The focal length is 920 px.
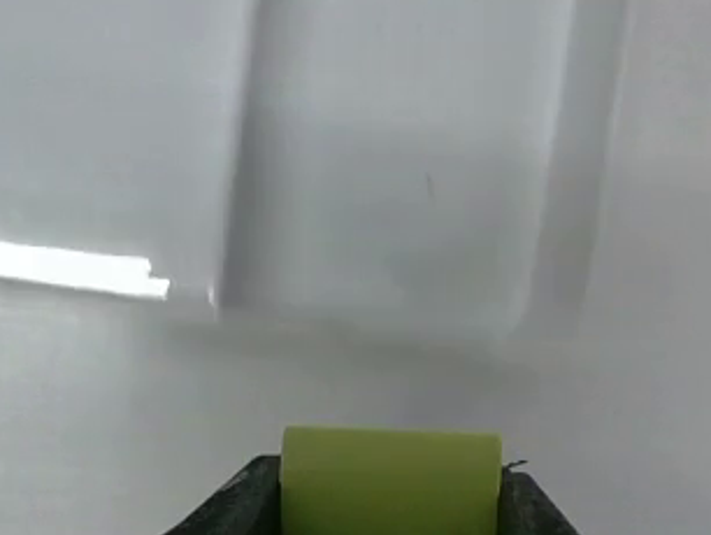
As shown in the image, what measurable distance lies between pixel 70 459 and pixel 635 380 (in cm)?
14.7

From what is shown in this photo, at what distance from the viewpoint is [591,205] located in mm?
239

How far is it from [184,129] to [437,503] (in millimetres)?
126

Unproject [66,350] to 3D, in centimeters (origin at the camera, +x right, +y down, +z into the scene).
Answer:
(-6.8, 2.0, 22.1)

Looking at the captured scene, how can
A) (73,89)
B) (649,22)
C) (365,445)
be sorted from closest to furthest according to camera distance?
1. (365,445)
2. (73,89)
3. (649,22)

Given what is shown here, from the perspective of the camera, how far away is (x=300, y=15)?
0.226 meters

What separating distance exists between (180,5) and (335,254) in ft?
0.220

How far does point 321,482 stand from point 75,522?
116mm

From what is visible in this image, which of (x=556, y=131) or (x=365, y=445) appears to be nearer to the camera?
(x=365, y=445)

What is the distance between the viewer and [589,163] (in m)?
0.239

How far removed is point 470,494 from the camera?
0.417 ft

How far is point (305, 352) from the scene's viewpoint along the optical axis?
22.9cm

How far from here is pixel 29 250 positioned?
219 millimetres

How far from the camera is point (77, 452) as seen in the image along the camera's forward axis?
221 millimetres

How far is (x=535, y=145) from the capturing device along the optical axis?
235 mm

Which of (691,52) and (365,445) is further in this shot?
(691,52)

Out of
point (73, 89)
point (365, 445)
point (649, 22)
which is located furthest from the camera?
point (649, 22)

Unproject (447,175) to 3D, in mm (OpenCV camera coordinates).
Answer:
(23, -23, 232)

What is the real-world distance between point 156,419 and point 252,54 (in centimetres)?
9.0

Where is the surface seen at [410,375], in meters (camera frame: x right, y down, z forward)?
(0.014, 0.028, 0.232)

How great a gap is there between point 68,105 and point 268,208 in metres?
0.050

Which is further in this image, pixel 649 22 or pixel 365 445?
pixel 649 22

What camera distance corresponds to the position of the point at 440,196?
0.760 ft
